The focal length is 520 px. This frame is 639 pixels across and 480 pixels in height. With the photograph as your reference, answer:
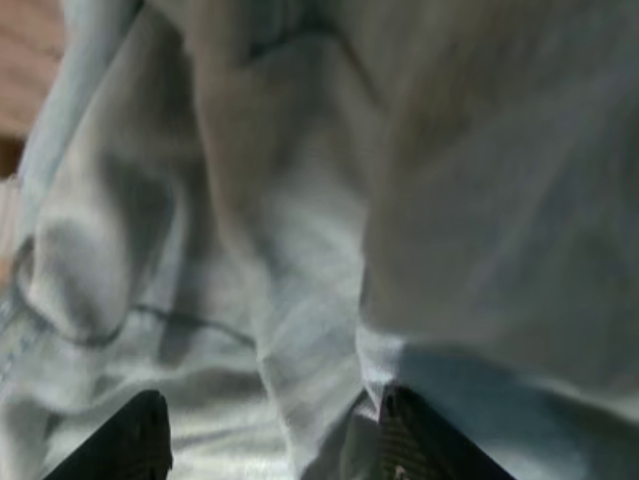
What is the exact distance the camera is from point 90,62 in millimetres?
66

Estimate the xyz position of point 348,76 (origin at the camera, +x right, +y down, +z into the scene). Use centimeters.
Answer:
(0.4, -2.3, 7.4)

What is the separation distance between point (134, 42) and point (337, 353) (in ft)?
0.208

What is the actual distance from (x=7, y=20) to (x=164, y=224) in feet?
0.128

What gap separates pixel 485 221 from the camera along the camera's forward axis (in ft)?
0.274

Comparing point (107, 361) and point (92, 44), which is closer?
point (92, 44)

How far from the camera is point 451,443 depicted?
0.073 meters

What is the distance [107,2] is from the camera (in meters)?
0.065

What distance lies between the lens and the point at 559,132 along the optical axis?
78 mm

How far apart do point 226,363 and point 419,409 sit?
40 mm

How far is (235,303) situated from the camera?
0.096 m

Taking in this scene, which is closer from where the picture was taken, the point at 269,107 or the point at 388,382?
the point at 269,107

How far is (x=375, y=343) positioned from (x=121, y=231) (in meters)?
0.048

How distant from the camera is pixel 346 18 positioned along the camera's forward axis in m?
0.071

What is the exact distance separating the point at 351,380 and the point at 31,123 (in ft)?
0.243

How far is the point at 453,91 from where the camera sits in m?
0.074

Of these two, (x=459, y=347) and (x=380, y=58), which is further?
(x=459, y=347)

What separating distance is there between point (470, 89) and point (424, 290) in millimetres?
33

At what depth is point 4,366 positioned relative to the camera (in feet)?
0.251

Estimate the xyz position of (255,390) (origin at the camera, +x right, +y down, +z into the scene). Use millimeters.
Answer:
(-13, 31, 107)

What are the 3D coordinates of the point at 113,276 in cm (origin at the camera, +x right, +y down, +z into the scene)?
(-3.1, 0.6, 7.7)
